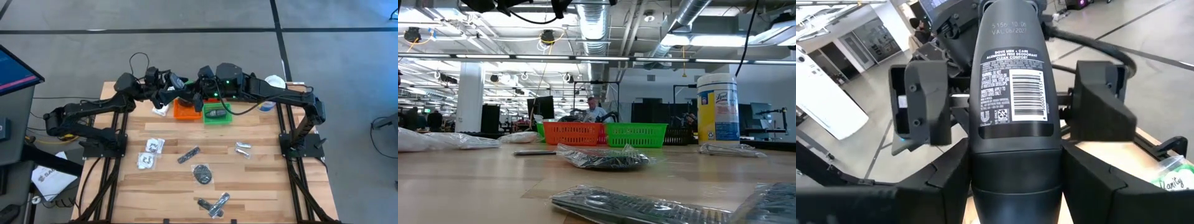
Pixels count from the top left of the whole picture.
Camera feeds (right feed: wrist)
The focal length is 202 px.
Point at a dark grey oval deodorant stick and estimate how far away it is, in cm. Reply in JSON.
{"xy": [1013, 93], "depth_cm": 8.5}
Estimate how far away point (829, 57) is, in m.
4.743
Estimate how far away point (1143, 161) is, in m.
0.480
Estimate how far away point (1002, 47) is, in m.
0.093
